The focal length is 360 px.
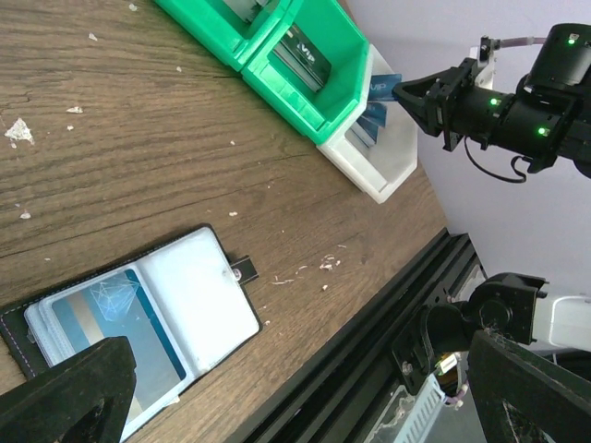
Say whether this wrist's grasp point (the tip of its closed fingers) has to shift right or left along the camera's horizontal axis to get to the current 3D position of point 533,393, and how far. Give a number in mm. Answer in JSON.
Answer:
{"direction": "right", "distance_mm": 45}

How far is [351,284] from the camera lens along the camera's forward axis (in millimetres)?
429

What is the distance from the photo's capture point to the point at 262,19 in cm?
37.2

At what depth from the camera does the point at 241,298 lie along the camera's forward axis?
0.288 meters

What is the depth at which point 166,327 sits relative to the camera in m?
0.255

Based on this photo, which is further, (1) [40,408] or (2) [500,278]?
(2) [500,278]

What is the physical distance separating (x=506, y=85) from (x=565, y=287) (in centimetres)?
38.2

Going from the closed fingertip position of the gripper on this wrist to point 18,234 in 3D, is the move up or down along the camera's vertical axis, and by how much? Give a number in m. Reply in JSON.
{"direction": "up", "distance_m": 0.028}

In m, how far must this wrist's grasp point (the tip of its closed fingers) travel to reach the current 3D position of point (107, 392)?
0.047

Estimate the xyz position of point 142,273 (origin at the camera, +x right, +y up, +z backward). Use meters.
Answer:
(-0.111, -0.035, -0.254)

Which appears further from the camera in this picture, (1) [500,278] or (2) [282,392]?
(1) [500,278]

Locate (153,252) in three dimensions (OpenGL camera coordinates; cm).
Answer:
(-10.6, -2.0, -26.2)

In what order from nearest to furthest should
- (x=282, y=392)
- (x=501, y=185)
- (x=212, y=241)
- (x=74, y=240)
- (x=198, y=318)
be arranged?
(x=74, y=240), (x=198, y=318), (x=212, y=241), (x=282, y=392), (x=501, y=185)

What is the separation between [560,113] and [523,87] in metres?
0.052

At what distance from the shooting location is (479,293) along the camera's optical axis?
41.6 cm

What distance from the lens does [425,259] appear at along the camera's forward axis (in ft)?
1.909

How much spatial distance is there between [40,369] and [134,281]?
7.0cm

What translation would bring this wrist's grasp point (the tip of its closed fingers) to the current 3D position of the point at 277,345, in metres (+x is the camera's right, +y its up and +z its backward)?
(-0.020, -0.075, -0.231)

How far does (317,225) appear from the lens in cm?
41.8

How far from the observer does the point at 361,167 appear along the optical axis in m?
0.447

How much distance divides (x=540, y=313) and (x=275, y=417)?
11.52 inches

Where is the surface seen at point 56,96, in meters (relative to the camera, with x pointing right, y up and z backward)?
(-0.176, 0.093, -0.260)

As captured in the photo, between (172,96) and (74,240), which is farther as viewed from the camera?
(172,96)

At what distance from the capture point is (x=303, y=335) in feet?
1.153

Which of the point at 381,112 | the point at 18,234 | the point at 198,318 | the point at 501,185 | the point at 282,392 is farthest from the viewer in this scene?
the point at 501,185

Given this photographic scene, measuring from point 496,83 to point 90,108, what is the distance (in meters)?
0.640

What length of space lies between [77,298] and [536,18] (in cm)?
73.4
